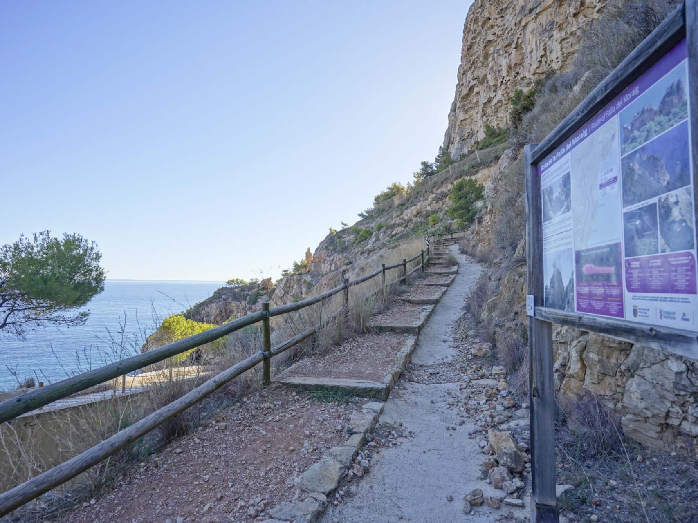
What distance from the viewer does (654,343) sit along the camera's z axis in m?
1.22

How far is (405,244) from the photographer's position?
1660cm

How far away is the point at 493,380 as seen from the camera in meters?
4.39

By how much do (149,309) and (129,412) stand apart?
1.39 metres

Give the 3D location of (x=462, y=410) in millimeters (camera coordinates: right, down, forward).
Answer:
(1126, 1488, 3816)

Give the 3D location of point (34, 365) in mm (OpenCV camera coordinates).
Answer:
(-2783, 919, 3261)

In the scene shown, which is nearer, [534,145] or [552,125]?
[534,145]

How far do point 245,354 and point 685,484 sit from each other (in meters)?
4.01

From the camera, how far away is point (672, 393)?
226 centimetres

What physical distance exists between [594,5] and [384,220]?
18.8 m

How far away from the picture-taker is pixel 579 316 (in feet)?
5.31

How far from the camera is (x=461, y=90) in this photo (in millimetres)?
37929

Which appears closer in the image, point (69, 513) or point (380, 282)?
point (69, 513)

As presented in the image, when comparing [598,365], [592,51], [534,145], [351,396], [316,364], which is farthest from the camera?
[592,51]

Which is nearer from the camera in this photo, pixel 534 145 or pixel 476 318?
pixel 534 145

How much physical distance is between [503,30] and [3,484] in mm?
37620

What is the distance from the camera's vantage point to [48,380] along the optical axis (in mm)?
2996

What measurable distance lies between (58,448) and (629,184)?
5.02 meters

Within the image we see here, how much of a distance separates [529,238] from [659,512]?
4.79ft

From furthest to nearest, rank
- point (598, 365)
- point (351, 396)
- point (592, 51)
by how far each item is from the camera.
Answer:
1. point (592, 51)
2. point (351, 396)
3. point (598, 365)

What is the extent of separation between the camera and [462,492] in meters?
2.50

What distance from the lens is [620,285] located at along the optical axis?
1387 millimetres

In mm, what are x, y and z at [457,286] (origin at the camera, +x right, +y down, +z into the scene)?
(3075, 705, 10883)
